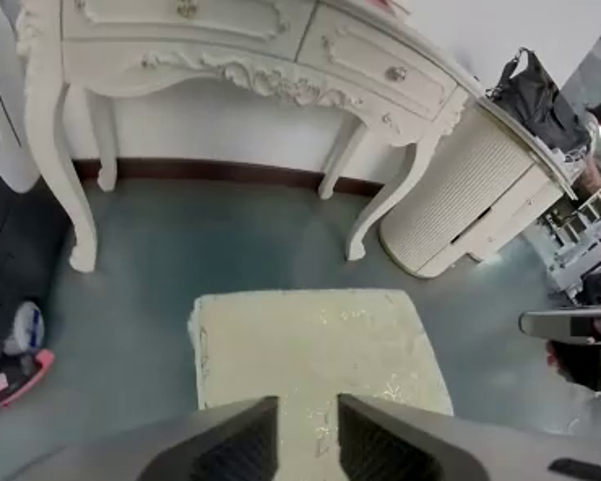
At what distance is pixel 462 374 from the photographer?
82.8 cm

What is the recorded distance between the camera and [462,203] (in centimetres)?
81.4

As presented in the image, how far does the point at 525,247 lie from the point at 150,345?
10.729 ft

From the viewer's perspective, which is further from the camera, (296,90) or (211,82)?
(211,82)

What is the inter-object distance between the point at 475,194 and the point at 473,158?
0.127 metres

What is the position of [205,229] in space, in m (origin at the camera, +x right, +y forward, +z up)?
(-0.348, 0.881, 0.044)

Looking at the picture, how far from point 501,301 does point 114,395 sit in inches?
77.17

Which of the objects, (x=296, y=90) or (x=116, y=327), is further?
(x=116, y=327)

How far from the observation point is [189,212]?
908 mm

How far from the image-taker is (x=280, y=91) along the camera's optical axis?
1.488 ft

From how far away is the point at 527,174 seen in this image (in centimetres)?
63.7

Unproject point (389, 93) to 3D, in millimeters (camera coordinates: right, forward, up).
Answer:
(188, 493, 328)

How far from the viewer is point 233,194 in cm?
104.7

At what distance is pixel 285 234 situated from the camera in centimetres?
99.9

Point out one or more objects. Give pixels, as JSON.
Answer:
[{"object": "cushion", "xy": [304, 348]}]

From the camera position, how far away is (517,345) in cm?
107.2

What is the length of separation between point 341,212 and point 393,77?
2.600 ft

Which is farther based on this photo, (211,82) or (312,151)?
(312,151)
